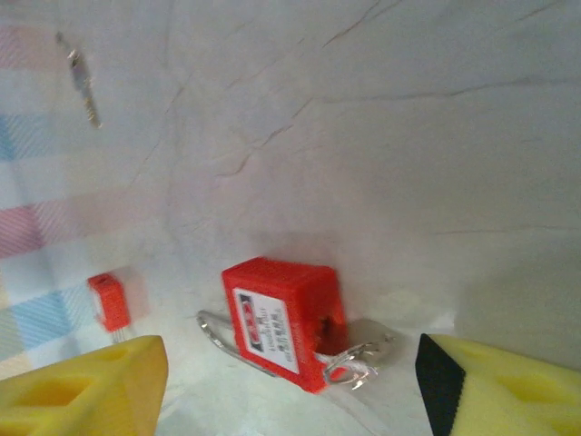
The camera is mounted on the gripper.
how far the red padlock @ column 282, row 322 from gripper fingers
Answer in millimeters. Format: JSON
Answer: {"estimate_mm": 27}
